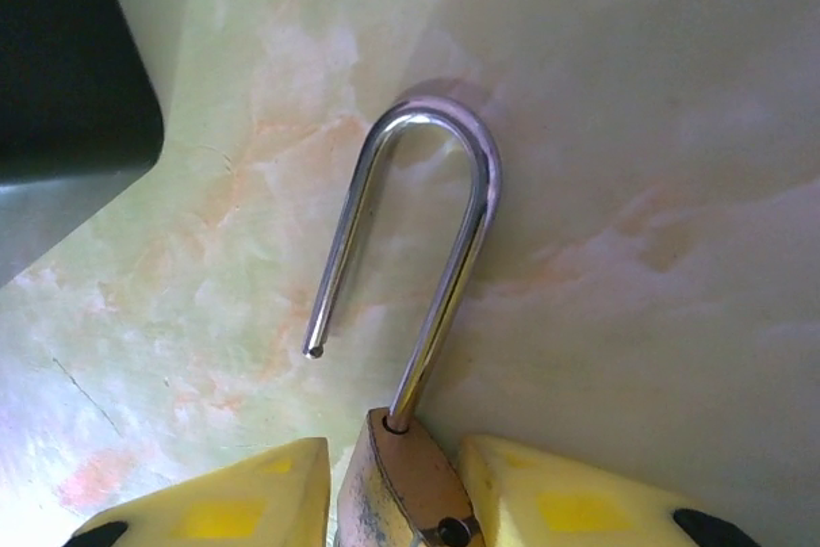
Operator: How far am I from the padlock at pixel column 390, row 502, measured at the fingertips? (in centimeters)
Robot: 1.2
